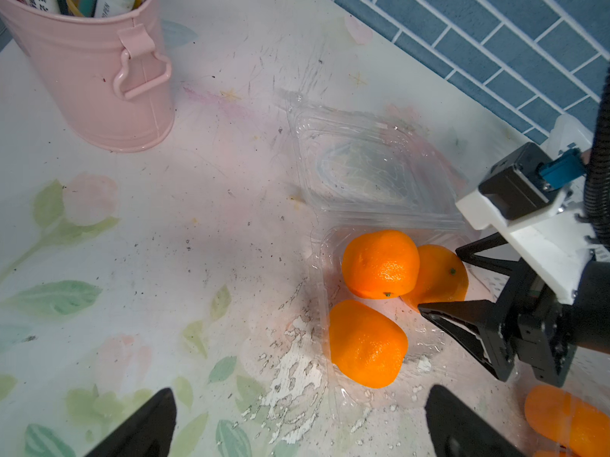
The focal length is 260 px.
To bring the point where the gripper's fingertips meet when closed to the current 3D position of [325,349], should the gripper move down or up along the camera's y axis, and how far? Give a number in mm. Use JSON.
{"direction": "down", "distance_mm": 61}

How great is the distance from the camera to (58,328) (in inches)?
7.36

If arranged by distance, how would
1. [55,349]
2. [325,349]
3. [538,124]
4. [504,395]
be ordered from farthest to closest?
[538,124] > [504,395] > [325,349] > [55,349]

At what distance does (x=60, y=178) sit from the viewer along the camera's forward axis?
0.218 meters

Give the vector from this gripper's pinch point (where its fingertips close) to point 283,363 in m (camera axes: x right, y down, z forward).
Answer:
(-0.019, 0.065, 0.146)

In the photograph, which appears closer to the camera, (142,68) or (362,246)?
(142,68)

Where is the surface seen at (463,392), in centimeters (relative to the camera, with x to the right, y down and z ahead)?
(19.1, 18.6, 30.2)

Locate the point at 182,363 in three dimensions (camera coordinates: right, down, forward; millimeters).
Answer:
(-103, 107, 208)

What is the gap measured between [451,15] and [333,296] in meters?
0.463

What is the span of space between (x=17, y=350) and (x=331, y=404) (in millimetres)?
254

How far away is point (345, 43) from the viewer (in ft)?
1.346

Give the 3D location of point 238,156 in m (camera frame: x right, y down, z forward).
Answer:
(-0.073, -0.073, 0.285)

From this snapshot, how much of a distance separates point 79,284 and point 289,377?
19.2 cm

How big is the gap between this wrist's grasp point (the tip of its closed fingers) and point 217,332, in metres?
0.157

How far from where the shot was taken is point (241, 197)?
27.2cm

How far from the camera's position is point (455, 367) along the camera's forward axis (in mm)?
307

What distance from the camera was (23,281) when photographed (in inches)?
7.41

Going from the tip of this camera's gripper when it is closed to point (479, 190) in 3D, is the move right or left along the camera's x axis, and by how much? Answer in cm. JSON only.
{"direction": "right", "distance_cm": 10.7}

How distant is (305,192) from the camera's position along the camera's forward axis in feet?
0.994

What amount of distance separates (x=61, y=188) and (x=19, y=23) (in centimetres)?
11.2

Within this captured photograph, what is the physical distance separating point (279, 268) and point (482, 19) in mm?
493

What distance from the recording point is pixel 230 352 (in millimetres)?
224

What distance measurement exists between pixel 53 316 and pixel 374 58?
19.60 inches

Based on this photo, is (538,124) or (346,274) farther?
(538,124)

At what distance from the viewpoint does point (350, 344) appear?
0.657ft

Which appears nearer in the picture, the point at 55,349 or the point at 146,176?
the point at 55,349

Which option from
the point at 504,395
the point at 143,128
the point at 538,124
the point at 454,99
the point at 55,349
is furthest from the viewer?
the point at 538,124
